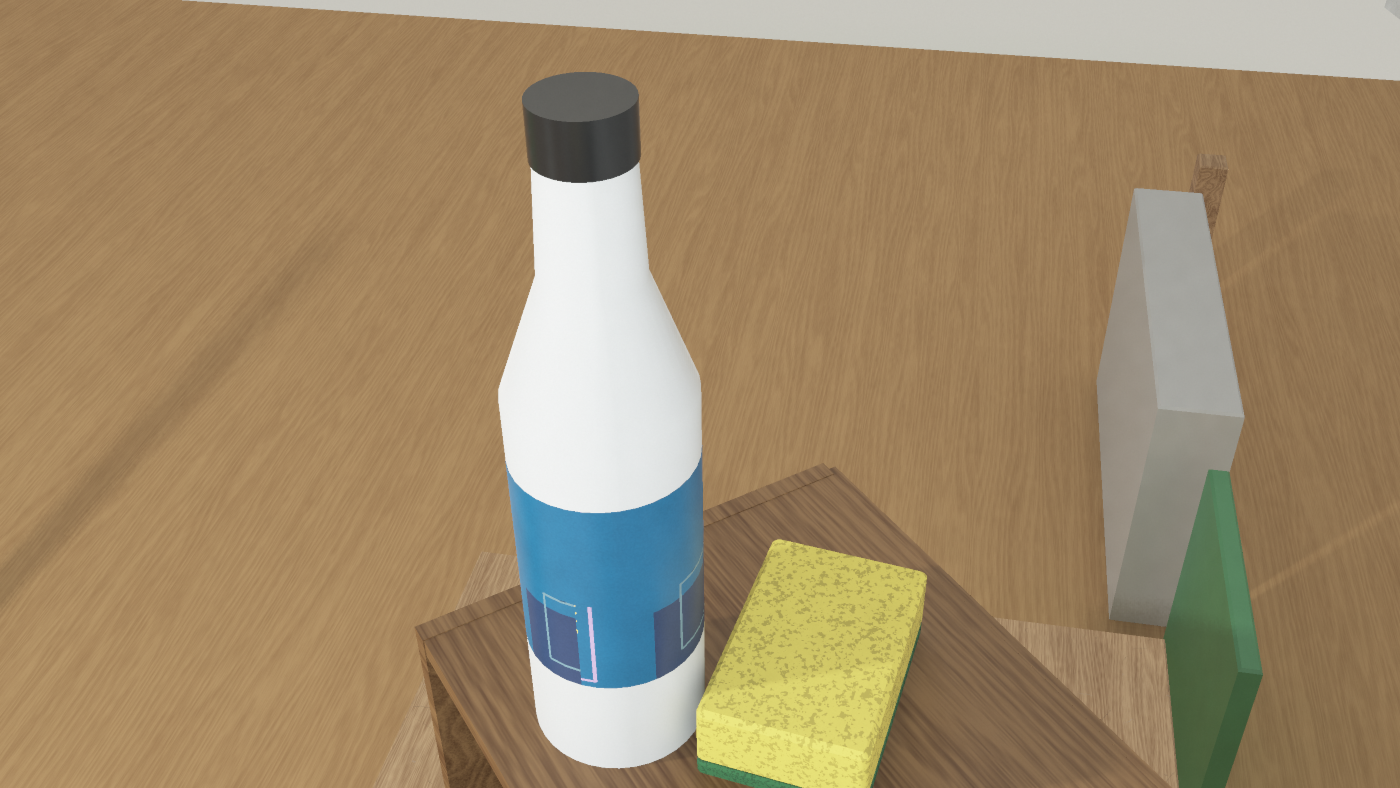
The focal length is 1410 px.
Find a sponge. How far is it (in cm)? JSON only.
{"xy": [811, 671], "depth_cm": 46.8}
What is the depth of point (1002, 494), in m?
2.695
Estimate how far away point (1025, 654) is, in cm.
51.4
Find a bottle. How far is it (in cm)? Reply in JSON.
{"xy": [603, 445], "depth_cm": 39.2}
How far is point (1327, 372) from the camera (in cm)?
299.9
